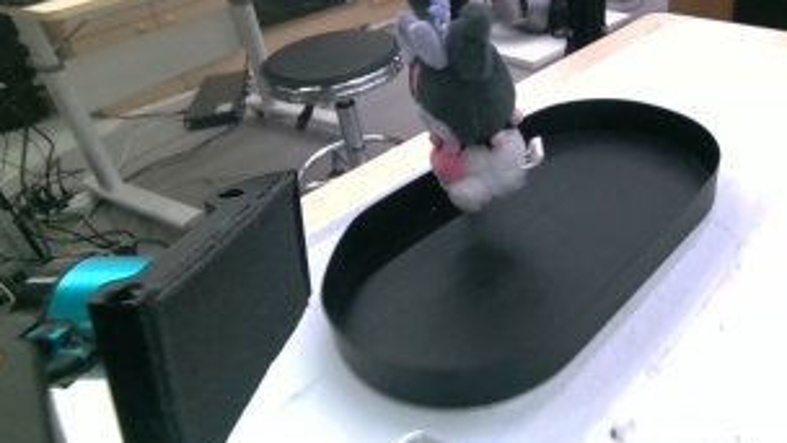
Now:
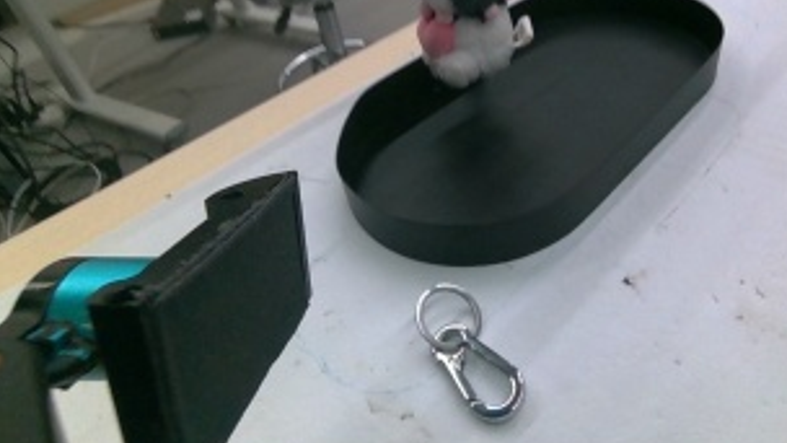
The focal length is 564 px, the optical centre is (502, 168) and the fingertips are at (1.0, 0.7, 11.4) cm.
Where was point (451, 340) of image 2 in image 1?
out of view
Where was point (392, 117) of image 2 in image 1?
[385, 241]
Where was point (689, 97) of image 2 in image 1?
[688, 221]
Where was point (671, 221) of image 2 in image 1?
[664, 363]
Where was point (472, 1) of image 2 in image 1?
[475, 132]
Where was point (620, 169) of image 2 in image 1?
[613, 302]
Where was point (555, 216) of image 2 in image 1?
[542, 356]
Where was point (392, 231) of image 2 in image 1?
[371, 370]
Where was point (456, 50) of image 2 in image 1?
[466, 177]
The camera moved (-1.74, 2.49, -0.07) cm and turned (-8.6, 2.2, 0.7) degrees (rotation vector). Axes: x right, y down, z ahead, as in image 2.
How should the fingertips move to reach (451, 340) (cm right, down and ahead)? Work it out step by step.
Match in image 1: out of view, so can't triangulate
Depth by eye ≈ 24.3 cm
Right of the camera = (x - centre x) × depth / focal length = (451 - 502) × 24.3 / 564 = -2.2 cm
Down from the camera = (y - centre y) × depth / focal length = (340 - 168) × 24.3 / 564 = 7.4 cm
Offset = (right, down, depth) - fingertips = (-2.2, 7.4, 24.3) - (1.0, 0.7, 11.4) = (-3.2, 6.7, 12.9) cm
Between the fingers? no
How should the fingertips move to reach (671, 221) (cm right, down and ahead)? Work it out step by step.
Match in image 1: (664, 363)
Lens distortion: small
Corrected for the turn = (664, 363) rotated by (8.6, -2.2, -0.7) degrees = (637, 269)
Disparity in y = 269 - 221 = 48 px
Pixels from centre = 269 - 168 = 101 px
Depth = (focal length × move down - pixels from centre × move ahead) / disparity = (564 × 2.49 - 101 × (-0.07)) / 48 = (1404.36 - (-7.07)) / 48 = 1411.43 / 48 = 29.4 cm
Right of the camera = (x - centre x) × depth / focal length = (671 - 502) × 29.4 / 564 = 8.8 cm
Down from the camera = (y - centre y) × depth / focal length = (221 - 168) × 29.4 / 564 = 2.8 cm
Offset = (right, down, depth) - fingertips = (8.8, 2.8, 29.4) - (1.0, 0.7, 11.4) = (7.8, 2.1, 18.0) cm
Between the fingers? no
